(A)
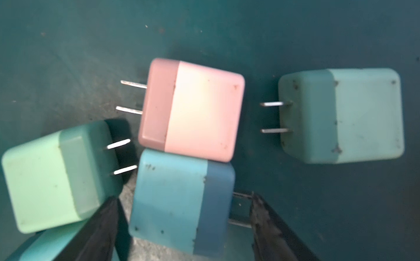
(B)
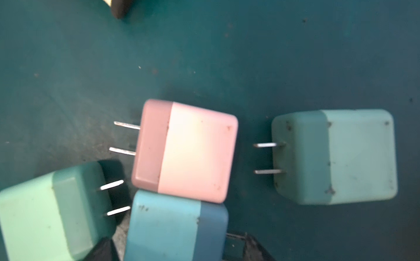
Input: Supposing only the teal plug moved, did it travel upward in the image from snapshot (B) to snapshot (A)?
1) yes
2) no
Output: 1
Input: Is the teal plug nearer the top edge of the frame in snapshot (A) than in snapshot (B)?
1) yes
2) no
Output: 1
